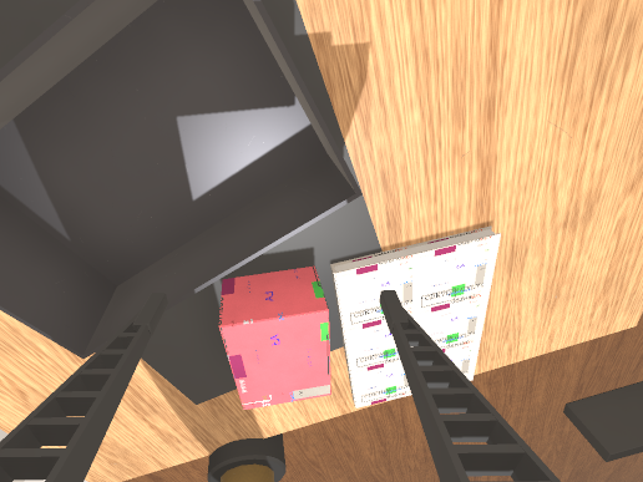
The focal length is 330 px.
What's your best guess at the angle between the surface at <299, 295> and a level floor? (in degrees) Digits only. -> 90
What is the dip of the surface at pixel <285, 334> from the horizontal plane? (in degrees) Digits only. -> 0
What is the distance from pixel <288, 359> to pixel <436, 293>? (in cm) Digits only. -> 13.2
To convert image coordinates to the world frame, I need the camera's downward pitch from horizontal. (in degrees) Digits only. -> 56
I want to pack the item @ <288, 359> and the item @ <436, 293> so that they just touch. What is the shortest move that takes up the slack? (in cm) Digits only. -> 1.2
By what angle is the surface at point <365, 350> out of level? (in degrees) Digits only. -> 0
